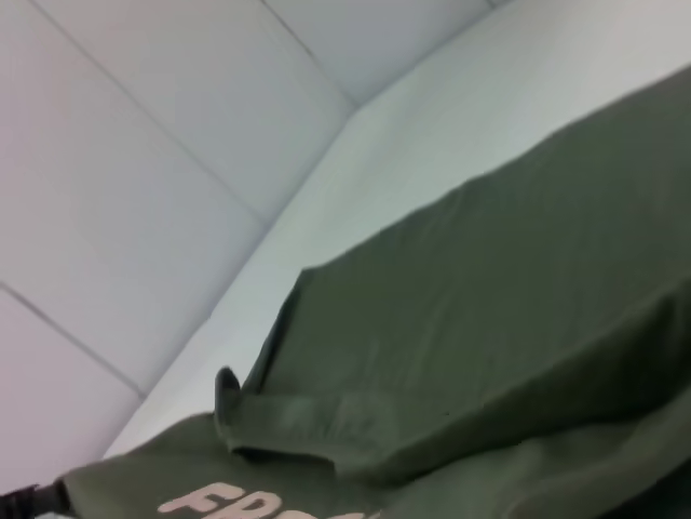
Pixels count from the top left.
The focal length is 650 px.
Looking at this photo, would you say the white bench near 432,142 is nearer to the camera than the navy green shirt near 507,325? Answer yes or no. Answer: no
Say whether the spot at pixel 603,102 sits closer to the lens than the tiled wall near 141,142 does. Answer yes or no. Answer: yes
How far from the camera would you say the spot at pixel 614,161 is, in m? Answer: Maybe 0.455 m.
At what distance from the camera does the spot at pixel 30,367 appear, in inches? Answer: It's roughly 35.9 in from the lens.
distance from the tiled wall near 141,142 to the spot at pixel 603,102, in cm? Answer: That's roughly 79.8 cm.
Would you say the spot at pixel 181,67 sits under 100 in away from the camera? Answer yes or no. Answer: yes
